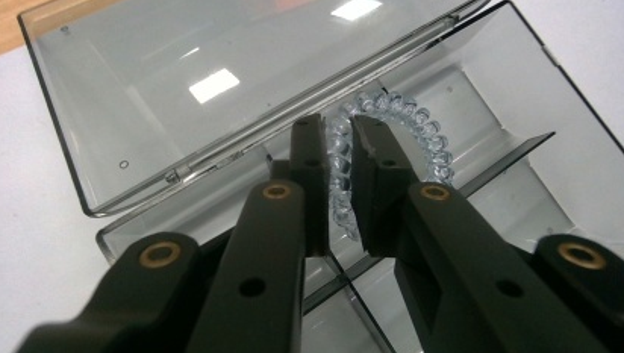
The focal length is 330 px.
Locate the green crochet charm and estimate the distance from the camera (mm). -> The camera can't see the green crochet charm from here.
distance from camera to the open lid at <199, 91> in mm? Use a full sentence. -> In camera coordinates, the open lid at <199, 91> has a depth of 159 millimetres.
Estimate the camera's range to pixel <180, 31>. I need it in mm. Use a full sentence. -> As far as I can tell, pixel <180, 31> is 164 millimetres from the camera.
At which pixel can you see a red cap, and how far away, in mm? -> I can't see the red cap here.
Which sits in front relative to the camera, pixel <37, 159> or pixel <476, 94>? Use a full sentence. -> Between pixel <37, 159> and pixel <476, 94>, the one more in the foreground is pixel <37, 159>.
